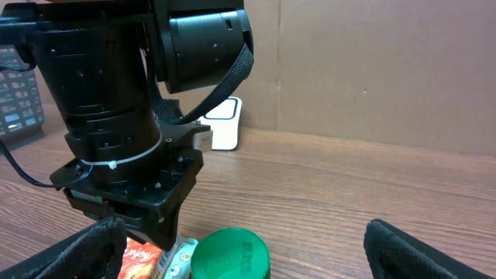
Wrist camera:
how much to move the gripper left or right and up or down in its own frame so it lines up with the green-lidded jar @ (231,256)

left: 1.2 cm / down: 10.3 cm

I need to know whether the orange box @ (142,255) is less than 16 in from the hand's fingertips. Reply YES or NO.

YES

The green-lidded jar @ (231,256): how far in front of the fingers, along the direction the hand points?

about 7.6 cm

